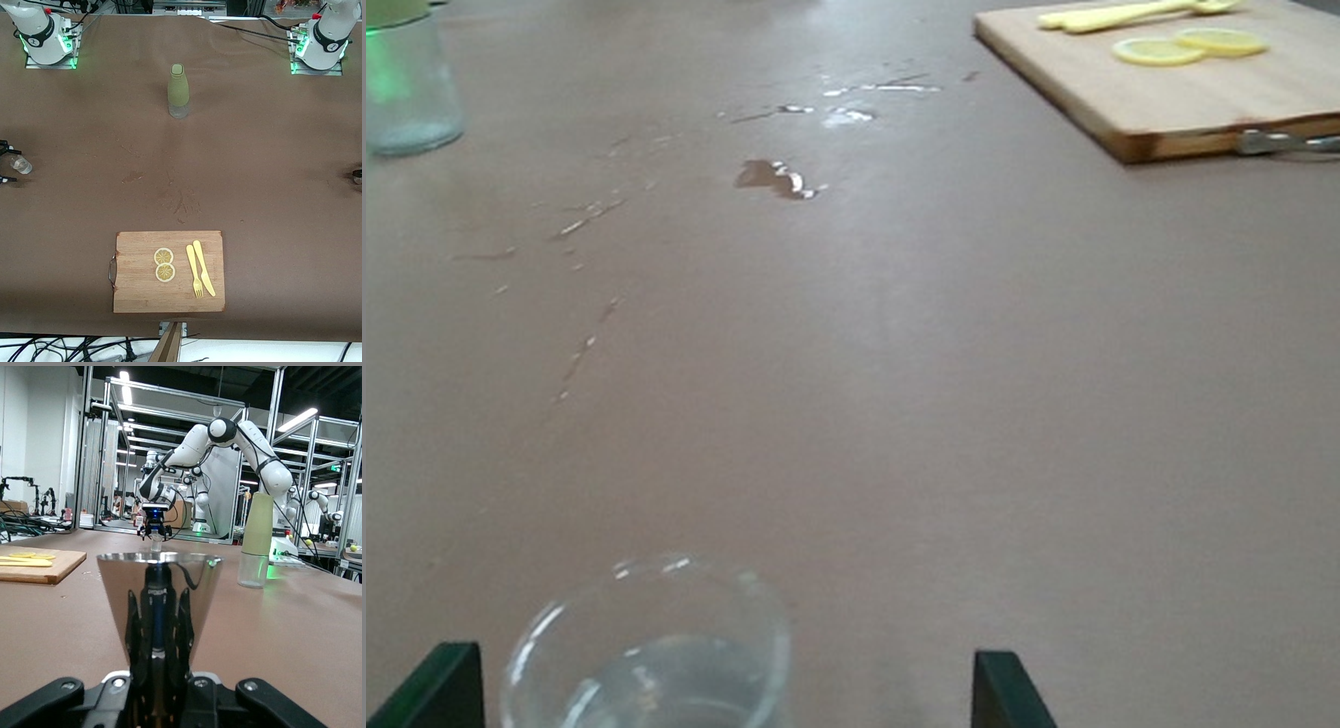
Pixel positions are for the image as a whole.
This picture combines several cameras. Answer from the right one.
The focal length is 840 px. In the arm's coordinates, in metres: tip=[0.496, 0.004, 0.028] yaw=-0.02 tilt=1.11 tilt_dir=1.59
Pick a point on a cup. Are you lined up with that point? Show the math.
Cup: pixel (660, 726)
Going straight down, the gripper lands at: (742, 703)
Gap right in the picture ~ -0.021 m
Gap up in the picture ~ 0.008 m, after correcting for the viewing angle (in raw pixels, the point is below the landing spot)
Picture right, in the arm's axes = (cos(yaw), sin(yaw)) = (cos(-0.02), sin(-0.02)) = (1.000, -0.020)
Picture up, in the arm's axes = (-sin(yaw), cos(yaw)) = (0.020, 1.000)
Move = gap right * picture right + gap up * picture up = -0.021 * (1.000, -0.020) + 0.008 * (0.020, 1.000) = (-0.021, 0.008) m
Goal = tip + move = (0.496, 0.004) + (-0.021, 0.008) = (0.475, 0.012) m
Length of the move = sqrt((-0.021)**2 + 0.008**2) = 0.022 m
Lined up (within 0.02 m)? 0.022 >= 0.02, so no
